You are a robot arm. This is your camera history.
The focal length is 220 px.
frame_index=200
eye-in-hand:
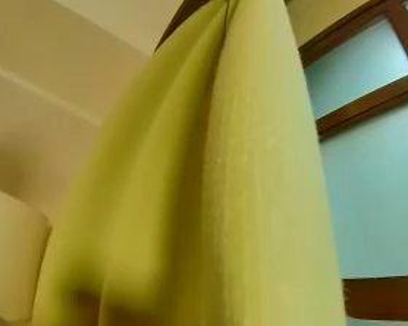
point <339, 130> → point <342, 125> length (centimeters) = 0.9
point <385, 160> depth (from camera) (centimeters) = 21.2
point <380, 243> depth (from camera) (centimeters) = 17.6
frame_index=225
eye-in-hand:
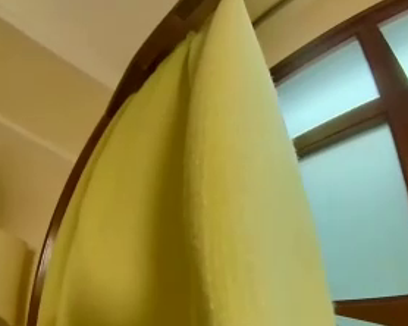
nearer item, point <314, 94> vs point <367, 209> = point <367, 209>
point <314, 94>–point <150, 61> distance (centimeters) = 66.1
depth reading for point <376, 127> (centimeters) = 24.2
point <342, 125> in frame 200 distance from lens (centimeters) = 31.2
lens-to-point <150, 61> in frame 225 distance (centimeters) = 85.8
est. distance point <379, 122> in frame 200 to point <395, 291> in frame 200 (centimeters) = 23.2
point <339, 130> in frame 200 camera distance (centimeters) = 31.4
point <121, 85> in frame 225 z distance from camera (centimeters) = 91.8
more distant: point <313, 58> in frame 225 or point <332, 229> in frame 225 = point <313, 58> in frame 225
